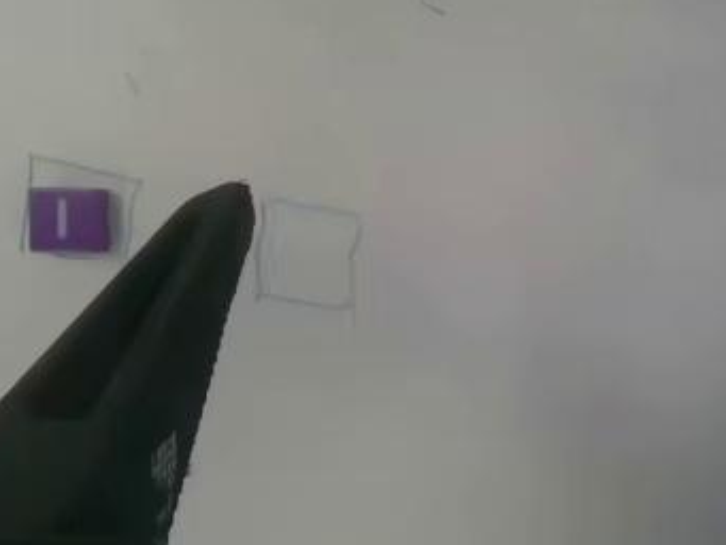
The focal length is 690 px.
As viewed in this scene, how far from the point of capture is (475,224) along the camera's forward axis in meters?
0.340

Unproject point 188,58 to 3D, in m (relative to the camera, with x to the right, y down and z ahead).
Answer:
(-0.082, -0.103, 0.340)

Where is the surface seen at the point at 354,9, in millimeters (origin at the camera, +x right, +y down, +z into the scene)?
(-4, -128, 334)

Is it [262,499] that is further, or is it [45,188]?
[262,499]

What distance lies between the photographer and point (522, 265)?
341 millimetres

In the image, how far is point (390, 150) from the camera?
0.339m

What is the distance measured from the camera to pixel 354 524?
0.358 metres

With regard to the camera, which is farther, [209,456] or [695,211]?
[209,456]

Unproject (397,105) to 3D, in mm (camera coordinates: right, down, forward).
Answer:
(17, -82, 337)

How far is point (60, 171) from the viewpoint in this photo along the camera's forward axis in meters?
0.348

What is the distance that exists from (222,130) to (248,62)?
0.035 metres

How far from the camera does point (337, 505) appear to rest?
1.173 ft

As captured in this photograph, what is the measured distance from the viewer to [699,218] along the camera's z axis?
333 mm

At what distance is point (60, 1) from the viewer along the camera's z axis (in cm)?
34.0

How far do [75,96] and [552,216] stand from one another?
237 mm

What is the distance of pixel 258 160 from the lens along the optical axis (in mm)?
343

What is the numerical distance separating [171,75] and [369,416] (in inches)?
7.55

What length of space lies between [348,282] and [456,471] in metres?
0.111

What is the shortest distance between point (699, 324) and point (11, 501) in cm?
33.7

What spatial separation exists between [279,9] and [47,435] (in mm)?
295
